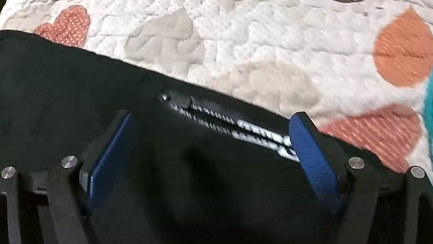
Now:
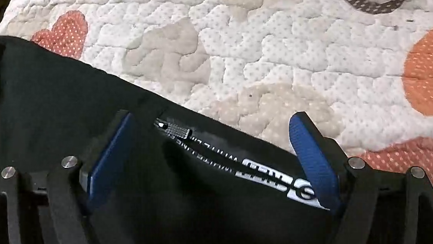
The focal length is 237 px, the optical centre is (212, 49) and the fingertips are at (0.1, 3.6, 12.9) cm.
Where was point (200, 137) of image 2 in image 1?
[200, 105]
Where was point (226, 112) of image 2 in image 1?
[219, 85]
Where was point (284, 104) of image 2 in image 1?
[270, 78]
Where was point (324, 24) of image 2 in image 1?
[301, 11]
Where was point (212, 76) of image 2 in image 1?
[206, 56]
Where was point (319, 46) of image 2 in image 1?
[297, 30]
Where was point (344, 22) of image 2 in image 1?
[320, 10]
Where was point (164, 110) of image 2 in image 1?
[166, 85]
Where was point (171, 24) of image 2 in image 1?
[168, 14]
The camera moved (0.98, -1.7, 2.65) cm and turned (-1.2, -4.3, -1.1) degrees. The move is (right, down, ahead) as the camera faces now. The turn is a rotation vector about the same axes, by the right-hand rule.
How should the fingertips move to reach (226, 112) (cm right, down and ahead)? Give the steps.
In image 1: (219, 85)
Lens distortion: small
With the camera's turn undone = (219, 85) rotated by (1.2, 4.3, 1.1) degrees = (236, 80)
Parallax in y = 80 − 112 = -32 px
Pixels from centre = 80 − 49 = 31 px
Depth = (focal length × move down − pixels from centre × move ahead) ÷ parallax = (237 × (-1.7) − 31 × 2.65) ÷ (-32) = (-402.9 − 82.15) ÷ (-32) = -485.05 ÷ (-32) = 15.2 cm
Right of the camera = (x − centre x) × depth ÷ focal length = (226 − 212) × 15.2 ÷ 237 = 0.9 cm
Down from the camera = (y − centre y) × depth ÷ focal length = (112 − 49) × 15.2 ÷ 237 = 4.0 cm
From the fingertips = (right, down, depth) − fingertips = (0.9, 4.0, 15.2) − (0.1, 3.6, 12.9) = (0.8, 0.4, 2.3) cm
Between the fingers? no
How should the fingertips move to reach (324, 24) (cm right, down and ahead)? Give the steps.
In image 1: (301, 11)
Lens distortion: significant, but it mostly cancels in the depth
With the camera's turn undone = (301, 11) rotated by (1.2, 4.3, 1.1) degrees = (323, 7)
Parallax in y = 7 − 24 = -17 px
Pixels from centre = 7 − 49 = -42 px
Depth = (focal length × move down − pixels from centre × move ahead) ÷ parallax = (237 × (-1.7) − (-42) × 2.65) ÷ (-17) = (-402.9 − (-111.3)) ÷ (-17) = -291.6 ÷ (-17) = 17.2 cm
Right of the camera ≈ 8.9 cm
Down from the camera ≈ -2.0 cm
From the fingertips = (right, down, depth) − fingertips = (8.9, -2.0, 17.2) − (0.1, 3.6, 12.9) = (8.8, -5.6, 4.3) cm
Between the fingers? no
